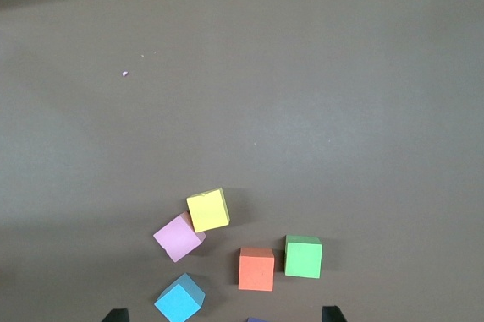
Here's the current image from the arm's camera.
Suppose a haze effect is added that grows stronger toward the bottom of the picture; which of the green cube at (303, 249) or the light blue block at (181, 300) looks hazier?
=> The light blue block.
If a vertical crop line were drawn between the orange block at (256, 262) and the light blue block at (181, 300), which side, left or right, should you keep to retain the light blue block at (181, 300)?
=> Left.
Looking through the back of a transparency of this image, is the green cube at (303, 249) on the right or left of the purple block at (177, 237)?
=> Left.
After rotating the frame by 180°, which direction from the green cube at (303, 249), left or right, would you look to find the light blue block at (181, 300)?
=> Right.
